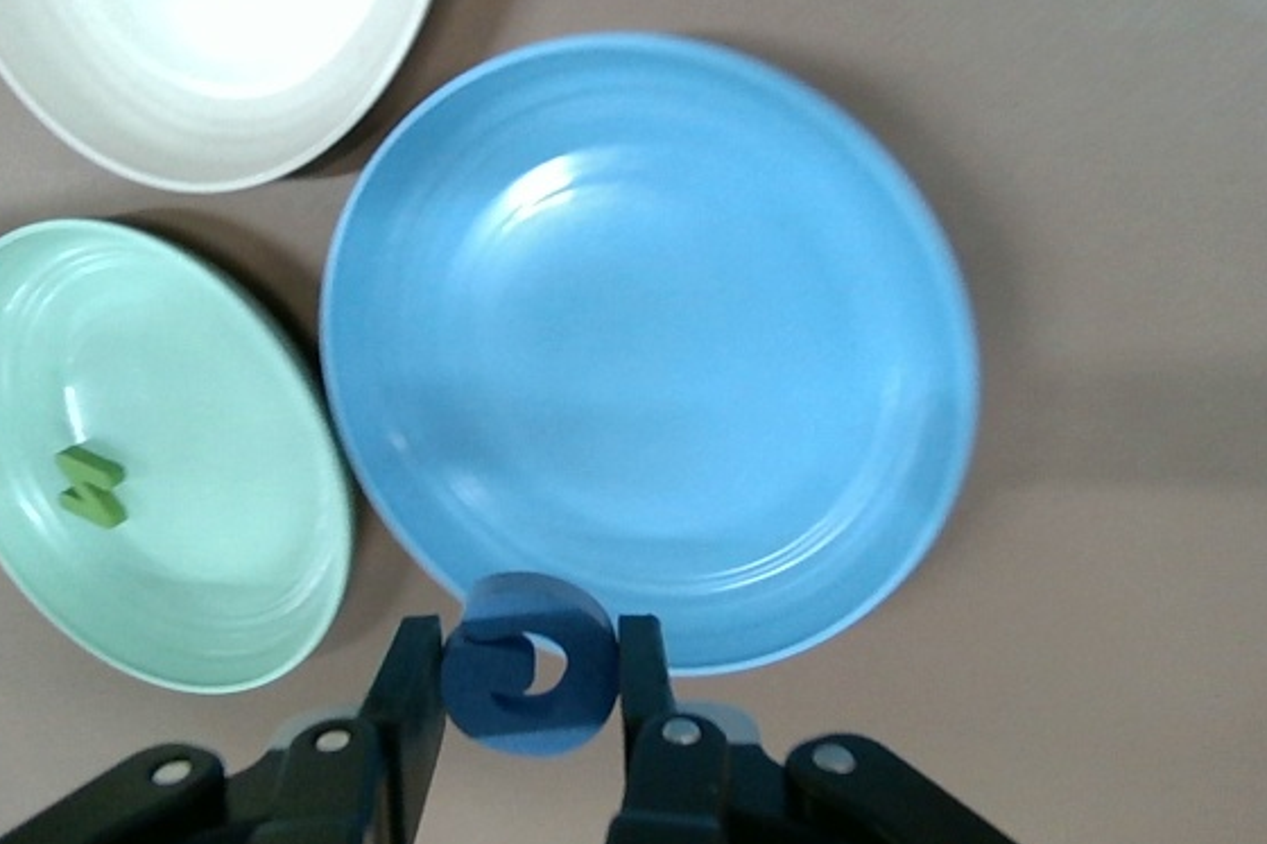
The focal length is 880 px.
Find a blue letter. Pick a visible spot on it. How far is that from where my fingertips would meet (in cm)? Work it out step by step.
Where the fingertips would meet: at (529, 657), depth ≈ 16.4 cm
Blue letter: at (528, 661), depth ≈ 14.9 cm
Forward = object depth - fingertip depth = 14.9 - 16.4 = -1.5 cm
Right of the fingertips ≈ 0.1 cm
Down from the fingertips ≈ -0.5 cm
Total distance = √(forward² + right² + down²) = √((-1.5)² + 0.1² + (-0.5)²) = 1.6 cm
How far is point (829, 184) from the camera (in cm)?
23.7
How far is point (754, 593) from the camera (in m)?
0.278
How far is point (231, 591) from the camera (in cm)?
37.1
